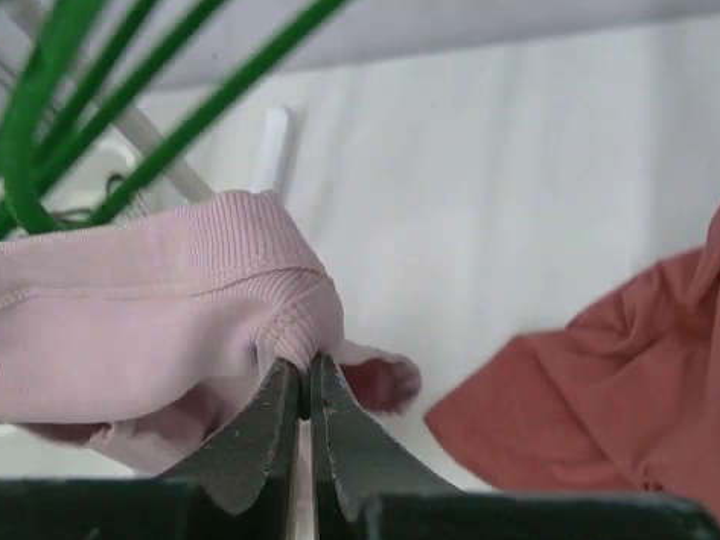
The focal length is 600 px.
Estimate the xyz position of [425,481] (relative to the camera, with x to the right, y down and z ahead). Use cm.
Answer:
(0.8, 2.7, 7.6)

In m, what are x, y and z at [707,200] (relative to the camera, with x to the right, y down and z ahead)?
(0.298, -0.060, 0.531)

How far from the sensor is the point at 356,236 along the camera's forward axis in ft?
2.064

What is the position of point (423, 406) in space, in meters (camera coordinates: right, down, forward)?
(0.055, 0.120, 0.526)

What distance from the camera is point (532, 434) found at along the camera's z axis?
48.0cm

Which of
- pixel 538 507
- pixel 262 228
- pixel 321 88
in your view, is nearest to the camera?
pixel 538 507

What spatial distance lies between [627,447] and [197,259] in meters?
0.375

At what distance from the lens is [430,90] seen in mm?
688

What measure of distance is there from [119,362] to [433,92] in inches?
22.74

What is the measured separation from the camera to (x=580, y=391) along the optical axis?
17.95 inches

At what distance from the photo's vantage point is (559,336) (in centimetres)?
50.0

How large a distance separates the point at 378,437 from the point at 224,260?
0.080 m

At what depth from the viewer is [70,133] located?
0.926 feet

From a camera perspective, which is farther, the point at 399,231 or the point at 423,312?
the point at 399,231

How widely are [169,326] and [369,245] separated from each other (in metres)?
0.457

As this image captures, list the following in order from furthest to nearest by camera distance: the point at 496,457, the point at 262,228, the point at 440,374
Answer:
the point at 440,374
the point at 496,457
the point at 262,228

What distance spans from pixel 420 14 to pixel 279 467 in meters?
0.676

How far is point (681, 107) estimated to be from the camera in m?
0.580

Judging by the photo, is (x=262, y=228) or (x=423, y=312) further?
(x=423, y=312)

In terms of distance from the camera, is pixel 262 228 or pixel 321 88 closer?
pixel 262 228

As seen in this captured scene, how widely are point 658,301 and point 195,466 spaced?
0.452 m

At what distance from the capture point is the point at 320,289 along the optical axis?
0.156m

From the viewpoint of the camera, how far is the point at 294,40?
0.258m
